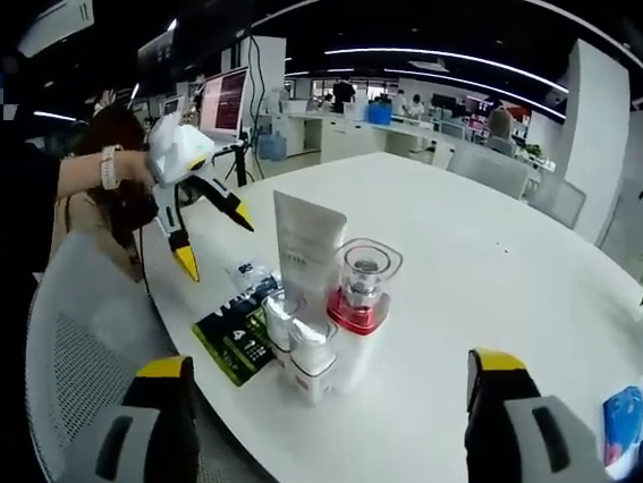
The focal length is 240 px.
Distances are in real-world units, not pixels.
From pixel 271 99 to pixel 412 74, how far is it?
3432 mm

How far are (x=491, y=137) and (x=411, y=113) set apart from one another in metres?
2.140

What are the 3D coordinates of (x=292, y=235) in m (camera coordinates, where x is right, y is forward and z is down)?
(-0.020, 0.165, -0.004)

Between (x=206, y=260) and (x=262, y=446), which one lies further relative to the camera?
(x=206, y=260)

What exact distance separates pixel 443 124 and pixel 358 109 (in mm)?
1392

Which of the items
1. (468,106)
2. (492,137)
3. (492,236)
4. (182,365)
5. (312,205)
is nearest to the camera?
(182,365)

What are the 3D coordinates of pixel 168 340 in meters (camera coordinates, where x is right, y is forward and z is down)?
(-0.208, 0.254, 0.131)

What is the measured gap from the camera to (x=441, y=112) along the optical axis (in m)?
4.086

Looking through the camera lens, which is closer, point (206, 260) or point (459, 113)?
point (206, 260)

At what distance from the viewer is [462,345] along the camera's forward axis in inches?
9.91

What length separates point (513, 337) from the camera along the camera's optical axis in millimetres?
249

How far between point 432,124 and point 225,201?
523.5 cm

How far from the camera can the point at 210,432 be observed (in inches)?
6.43

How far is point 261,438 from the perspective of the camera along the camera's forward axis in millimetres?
164

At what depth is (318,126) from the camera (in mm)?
3648

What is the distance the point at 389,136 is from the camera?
2.887m

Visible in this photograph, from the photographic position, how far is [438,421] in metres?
0.172

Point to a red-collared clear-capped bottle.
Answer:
(361, 291)
